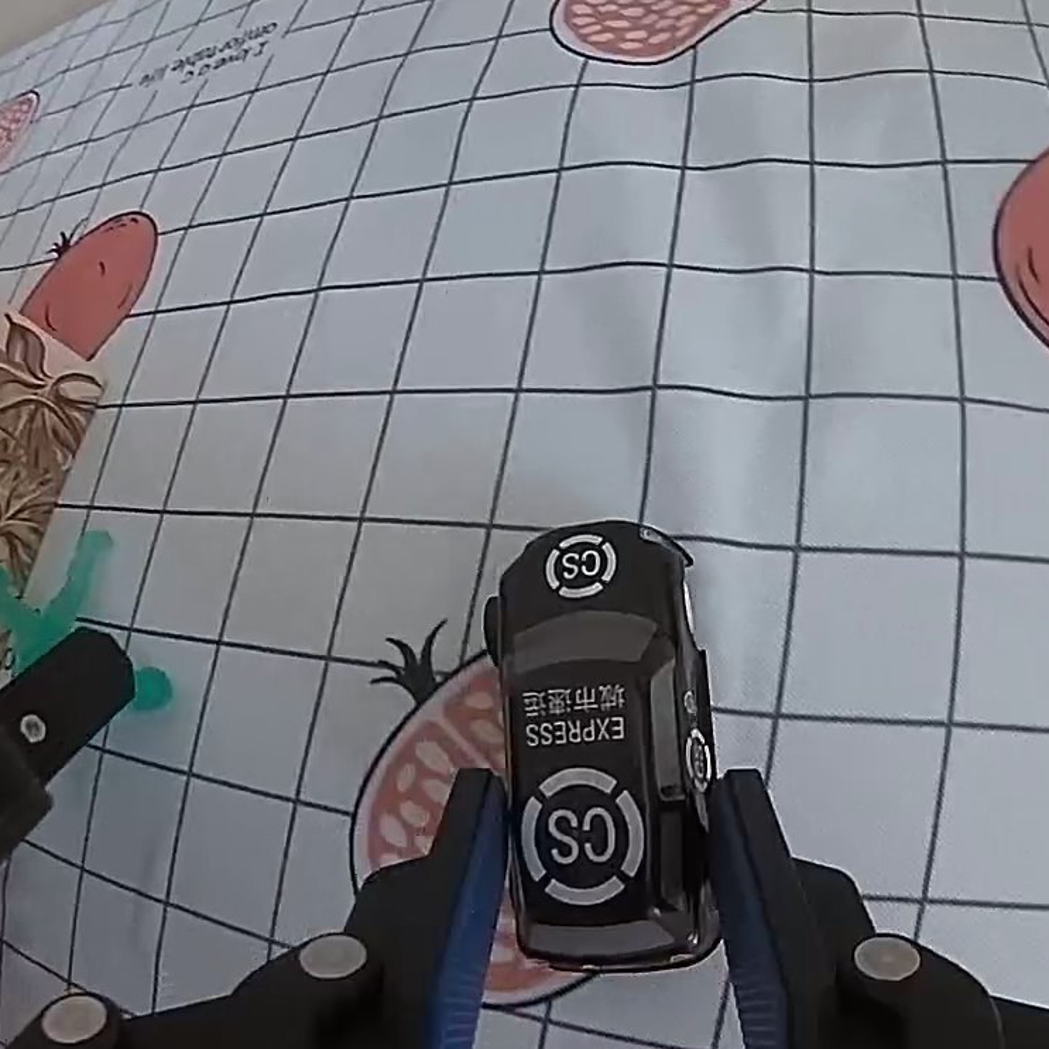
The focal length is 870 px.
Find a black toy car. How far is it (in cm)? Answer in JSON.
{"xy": [606, 756], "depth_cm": 11.1}
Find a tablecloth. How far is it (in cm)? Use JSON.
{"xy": [867, 278], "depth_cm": 16.0}
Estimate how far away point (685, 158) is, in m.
0.18
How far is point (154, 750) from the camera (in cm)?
17.2
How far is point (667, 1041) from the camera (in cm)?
12.9
